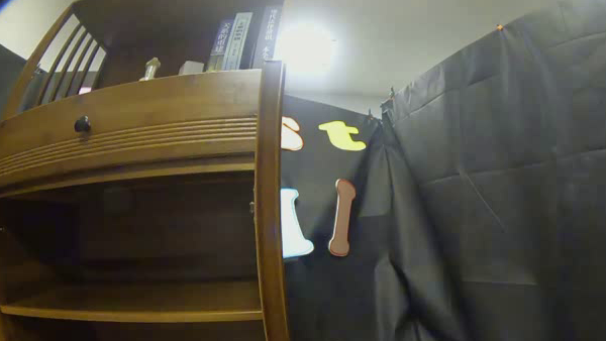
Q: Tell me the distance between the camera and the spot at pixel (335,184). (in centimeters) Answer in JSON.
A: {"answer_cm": 125.5}
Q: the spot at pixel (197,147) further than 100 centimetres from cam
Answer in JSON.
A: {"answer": false}
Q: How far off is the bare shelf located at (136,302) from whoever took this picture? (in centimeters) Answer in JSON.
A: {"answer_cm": 43.4}
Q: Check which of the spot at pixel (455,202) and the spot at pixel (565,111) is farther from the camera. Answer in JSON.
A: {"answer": "spot at pixel (455,202)"}
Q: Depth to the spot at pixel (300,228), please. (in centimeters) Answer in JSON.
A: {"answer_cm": 100.2}
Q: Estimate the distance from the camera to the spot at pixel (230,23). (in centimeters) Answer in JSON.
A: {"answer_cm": 63.9}
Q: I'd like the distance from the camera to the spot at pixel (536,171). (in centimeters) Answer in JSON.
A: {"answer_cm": 70.4}
